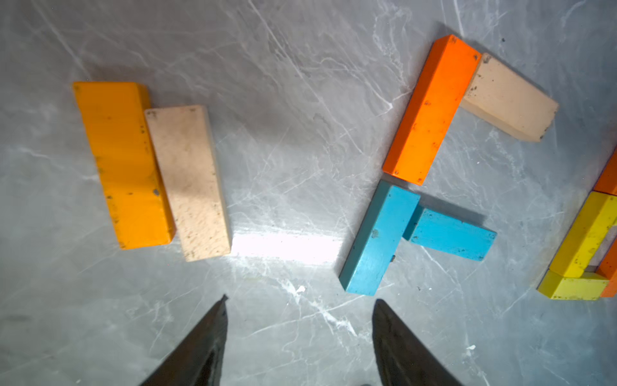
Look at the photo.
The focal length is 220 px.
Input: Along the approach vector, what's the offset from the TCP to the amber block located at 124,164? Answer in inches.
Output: ~1.9 inches
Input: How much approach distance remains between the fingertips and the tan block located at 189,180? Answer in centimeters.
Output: ~5.4 centimeters
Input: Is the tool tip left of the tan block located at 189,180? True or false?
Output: False
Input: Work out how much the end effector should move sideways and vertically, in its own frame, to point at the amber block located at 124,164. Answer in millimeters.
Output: Left by 97 millimeters and up by 46 millimeters
